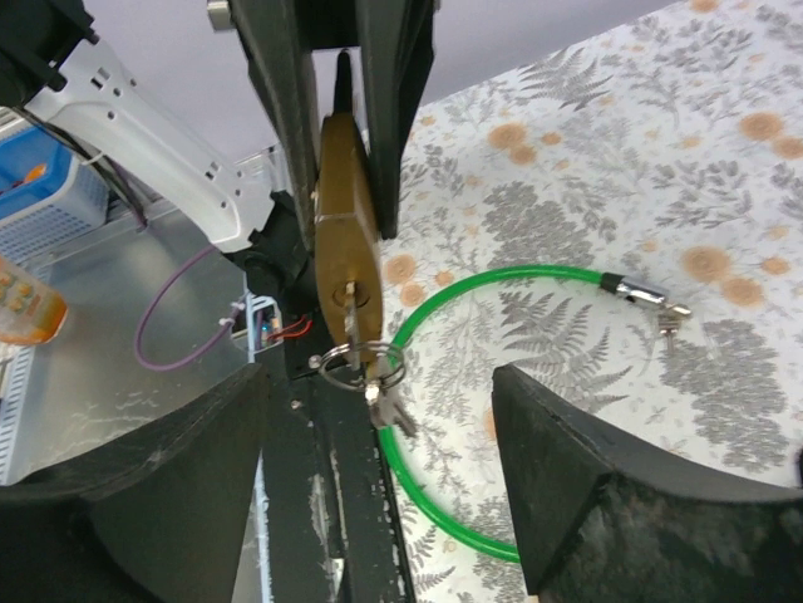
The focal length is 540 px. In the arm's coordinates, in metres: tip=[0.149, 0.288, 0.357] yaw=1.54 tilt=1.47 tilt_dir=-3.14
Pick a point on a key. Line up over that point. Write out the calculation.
Key: at (353, 320)
Spot straight below the gripper: (379, 374)
Offset right in the picture ≈ -0.002 m
Offset up in the picture ≈ 0.009 m
Picture right, in the arm's axes = (cos(yaw), sin(yaw)) = (cos(1.54), sin(1.54)) = (0.031, 1.000)
Picture up, in the arm's axes = (-sin(yaw), cos(yaw)) = (-1.000, 0.031)
Move = offset right × picture right + offset up × picture up = -0.002 × (0.031, 1.000) + 0.009 × (-1.000, 0.031) = (-0.009, -0.002) m
Goal = tip + move = (0.149, 0.288) + (-0.009, -0.002) = (0.140, 0.286) m
Distance to move = √((-0.009)² + (-0.002)²) = 0.009 m
Lined up before the move (within 0.02 m)? 0.009 < 0.02, so yes
